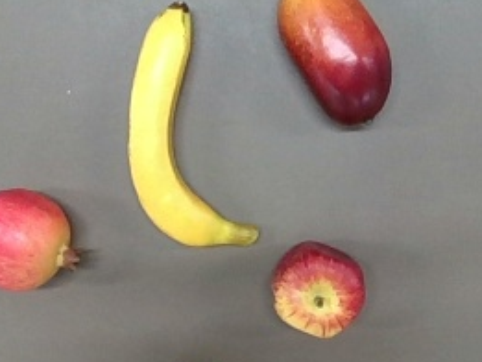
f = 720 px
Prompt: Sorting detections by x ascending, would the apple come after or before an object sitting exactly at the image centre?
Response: after

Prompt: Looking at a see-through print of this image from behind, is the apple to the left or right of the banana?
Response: left

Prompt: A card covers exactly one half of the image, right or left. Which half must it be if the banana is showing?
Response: right

